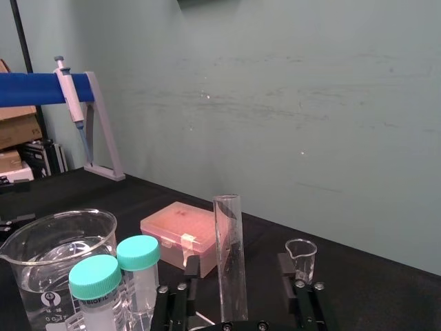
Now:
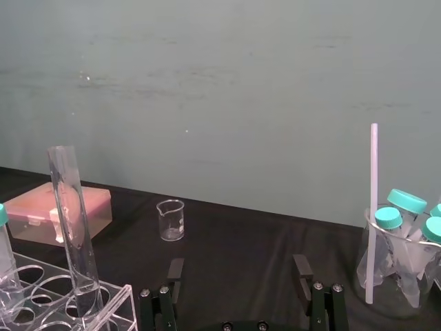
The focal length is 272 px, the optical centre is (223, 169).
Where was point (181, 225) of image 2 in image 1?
[311, 271]
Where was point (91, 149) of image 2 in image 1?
[204, 164]
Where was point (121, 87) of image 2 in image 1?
[238, 105]
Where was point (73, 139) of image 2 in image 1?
[188, 153]
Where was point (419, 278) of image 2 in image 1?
out of view
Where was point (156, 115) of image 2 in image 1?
[270, 135]
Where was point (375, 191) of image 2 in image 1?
out of view
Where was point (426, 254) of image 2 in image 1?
out of view
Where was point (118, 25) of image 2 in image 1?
[242, 46]
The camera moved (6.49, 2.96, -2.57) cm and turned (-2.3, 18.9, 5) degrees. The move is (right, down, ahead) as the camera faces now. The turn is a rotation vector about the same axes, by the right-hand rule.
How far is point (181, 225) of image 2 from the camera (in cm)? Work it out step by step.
Same point in image 1: (311, 271)
Lens distortion: small
With the camera's turn undone = (311, 271) rotated by (2.3, -18.9, -5) degrees = (225, 250)
Disparity in x = 225 - 181 = 44 px
Pixels from centre = 225 - 223 = 2 px
Depth = (focal length · move right - pixels from centre · move ahead) / disparity = (272 · 6.49 - 2 · (-2.57)) / 44 = (1765.28 - (-5.14)) / 44 = 1770.42 / 44 = 40.2 cm
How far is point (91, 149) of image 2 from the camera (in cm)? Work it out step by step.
Same point in image 1: (204, 164)
Lens distortion: small
With the camera's turn undone = (204, 164) rotated by (2.3, -18.9, -5) degrees = (107, 158)
Disparity in x = 107 - 91 = 16 px
Pixels from centre = 107 - 223 = -116 px
Depth = (focal length · move right - pixels from centre · move ahead) / disparity = (272 · 6.49 - (-116) · (-2.57)) / 16 = (1765.28 - 298.12) / 16 = 1467.16 / 16 = 91.7 cm
